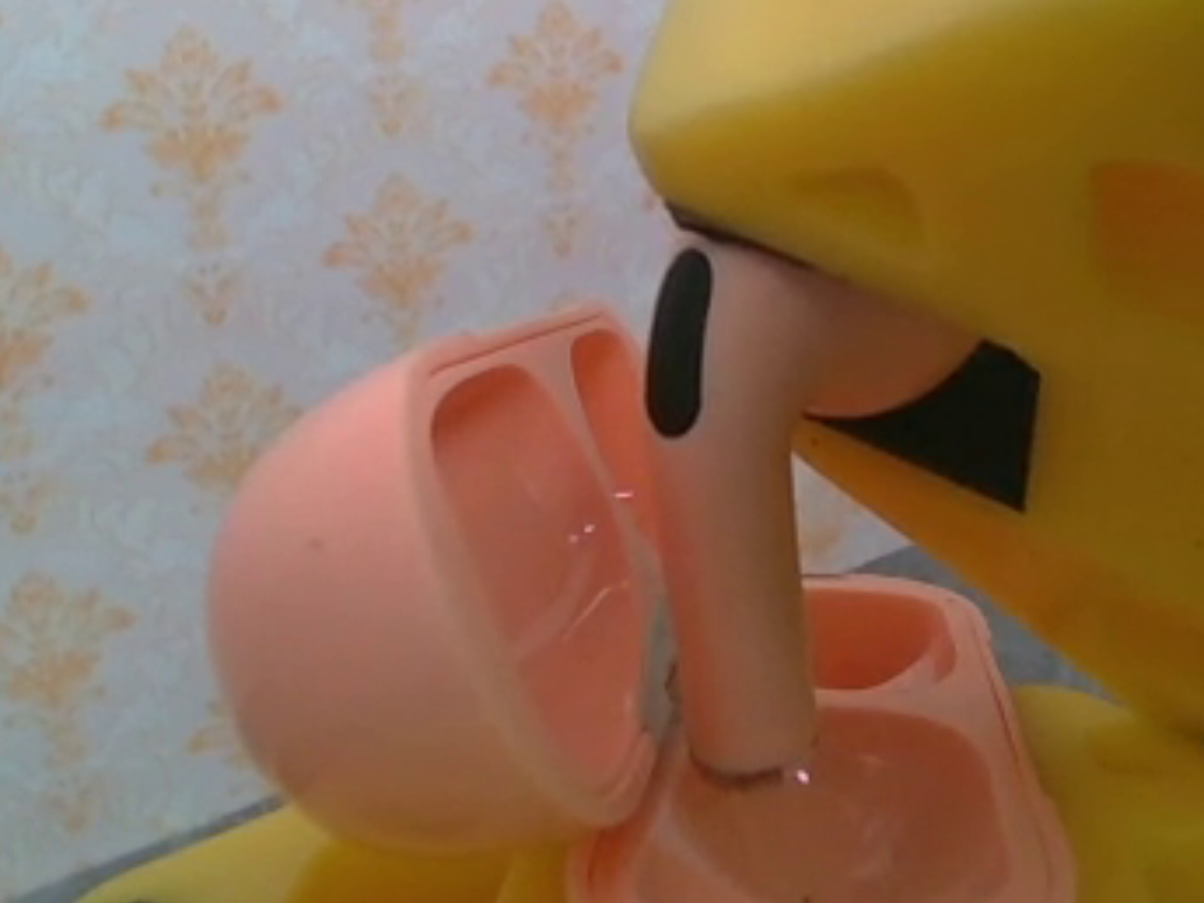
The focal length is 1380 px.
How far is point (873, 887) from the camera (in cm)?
6.0
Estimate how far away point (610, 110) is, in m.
0.588
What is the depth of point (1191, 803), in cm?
7.1
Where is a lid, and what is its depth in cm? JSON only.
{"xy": [439, 617], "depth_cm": 5.3}
